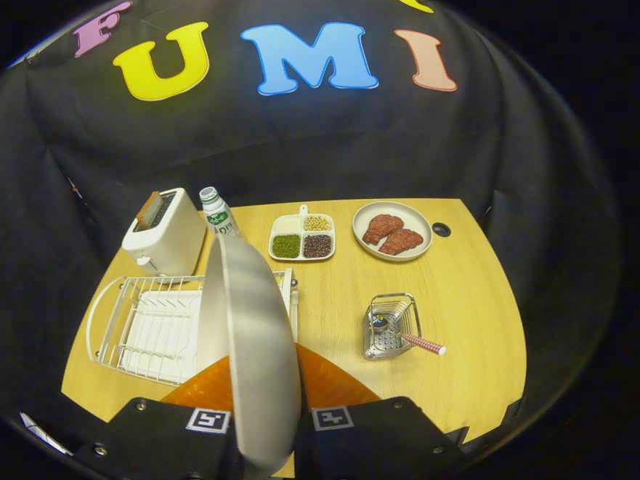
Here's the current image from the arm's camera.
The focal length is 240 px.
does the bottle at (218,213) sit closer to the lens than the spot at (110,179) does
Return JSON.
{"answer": true}
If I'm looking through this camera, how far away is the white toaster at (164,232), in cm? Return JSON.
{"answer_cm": 39.3}
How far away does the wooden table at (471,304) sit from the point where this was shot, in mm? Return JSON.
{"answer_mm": 421}
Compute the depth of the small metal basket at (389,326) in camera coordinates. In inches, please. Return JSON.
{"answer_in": 15.2}
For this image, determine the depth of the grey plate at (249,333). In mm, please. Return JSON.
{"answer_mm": 78}
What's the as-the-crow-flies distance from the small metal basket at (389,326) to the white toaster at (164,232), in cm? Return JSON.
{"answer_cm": 47.0}
